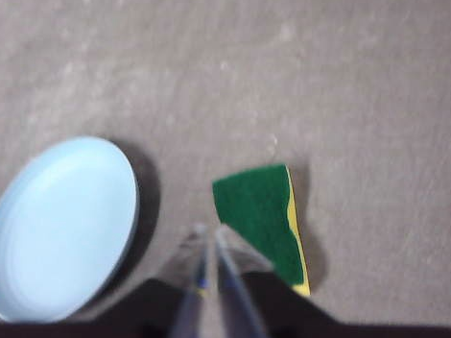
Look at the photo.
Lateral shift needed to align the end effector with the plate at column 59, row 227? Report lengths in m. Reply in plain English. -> To line the gripper up with the plate at column 59, row 227, it needs to move 0.164 m to the left.
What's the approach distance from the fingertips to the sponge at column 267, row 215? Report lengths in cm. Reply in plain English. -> Counting only the direction the gripper points, the sponge at column 267, row 215 is ahead of the jaw tips by 18.5 cm.
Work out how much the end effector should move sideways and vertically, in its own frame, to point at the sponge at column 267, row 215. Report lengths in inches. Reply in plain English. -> The in-plane displacement from the gripper axis to the sponge at column 267, row 215 amounts to 1.7 in to the right and 3.7 in down.
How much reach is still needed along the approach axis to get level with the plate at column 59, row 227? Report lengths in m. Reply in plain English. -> Measured along the approach axis, the fingertips are short of the plate at column 59, row 227 by 0.293 m.
